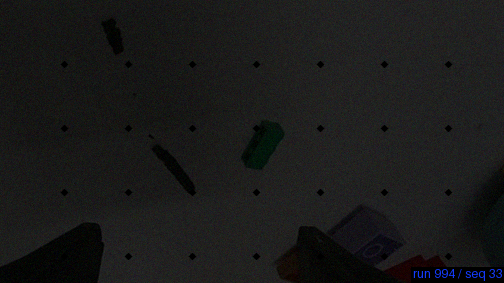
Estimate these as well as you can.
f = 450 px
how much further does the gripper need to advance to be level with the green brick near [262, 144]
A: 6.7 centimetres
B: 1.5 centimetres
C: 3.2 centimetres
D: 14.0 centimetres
A
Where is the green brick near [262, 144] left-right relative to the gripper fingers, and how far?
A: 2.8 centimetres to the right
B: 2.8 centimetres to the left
A
